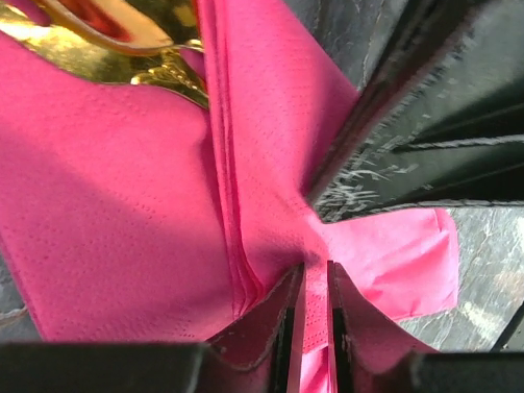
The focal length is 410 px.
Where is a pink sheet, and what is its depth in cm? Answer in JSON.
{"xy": [147, 215], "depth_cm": 10.8}
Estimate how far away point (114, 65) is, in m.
0.09
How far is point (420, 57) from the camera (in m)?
0.09
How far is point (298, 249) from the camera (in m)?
0.14
